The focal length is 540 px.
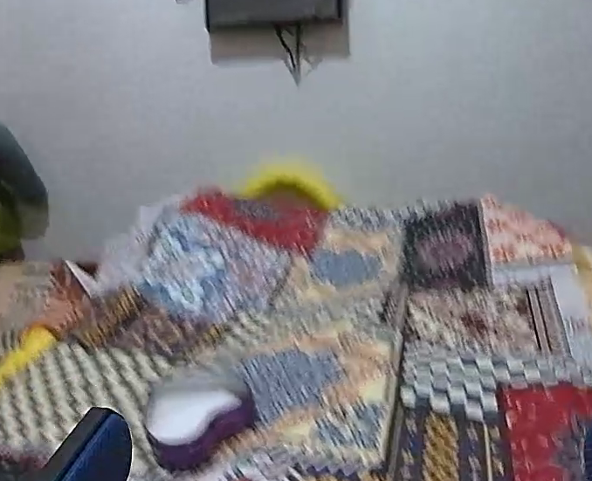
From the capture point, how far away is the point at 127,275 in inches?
31.24

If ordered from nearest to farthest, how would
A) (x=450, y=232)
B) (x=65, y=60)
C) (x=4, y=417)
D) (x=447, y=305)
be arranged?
(x=4, y=417) < (x=447, y=305) < (x=450, y=232) < (x=65, y=60)

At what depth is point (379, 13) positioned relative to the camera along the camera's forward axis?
1449 mm

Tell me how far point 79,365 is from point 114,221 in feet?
4.39

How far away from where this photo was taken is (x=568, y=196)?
1.53 meters

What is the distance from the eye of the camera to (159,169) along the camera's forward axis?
173.4cm

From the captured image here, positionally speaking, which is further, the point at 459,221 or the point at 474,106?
the point at 474,106

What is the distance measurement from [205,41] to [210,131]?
0.28 meters

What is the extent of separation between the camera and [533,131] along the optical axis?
4.868 ft

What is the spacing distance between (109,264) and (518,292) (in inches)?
24.77

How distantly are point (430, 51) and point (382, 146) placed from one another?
321 millimetres

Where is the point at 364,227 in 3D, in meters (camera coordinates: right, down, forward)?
(0.127, -0.025, 1.002)

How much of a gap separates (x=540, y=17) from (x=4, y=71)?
70.86 inches

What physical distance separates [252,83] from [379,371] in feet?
4.23

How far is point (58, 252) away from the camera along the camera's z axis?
1.91m

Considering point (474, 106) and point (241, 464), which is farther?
point (474, 106)

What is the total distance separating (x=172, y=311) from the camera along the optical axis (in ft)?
2.39

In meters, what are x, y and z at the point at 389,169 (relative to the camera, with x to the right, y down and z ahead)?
(0.282, -0.215, 1.610)

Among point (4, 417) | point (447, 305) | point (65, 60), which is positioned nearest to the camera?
point (4, 417)

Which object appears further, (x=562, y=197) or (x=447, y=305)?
(x=562, y=197)

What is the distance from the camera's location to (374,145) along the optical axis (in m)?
1.59

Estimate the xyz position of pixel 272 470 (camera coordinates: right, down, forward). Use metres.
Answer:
(-0.019, 0.161, 0.354)

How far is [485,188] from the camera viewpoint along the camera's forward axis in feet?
5.17
